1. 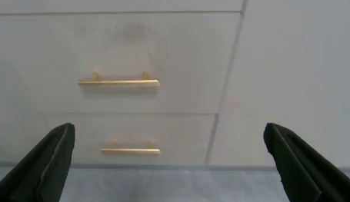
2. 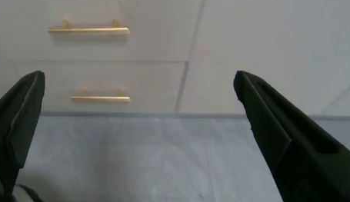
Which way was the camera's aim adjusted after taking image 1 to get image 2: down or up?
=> Down.
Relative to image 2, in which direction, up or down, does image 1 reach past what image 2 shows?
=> Up.
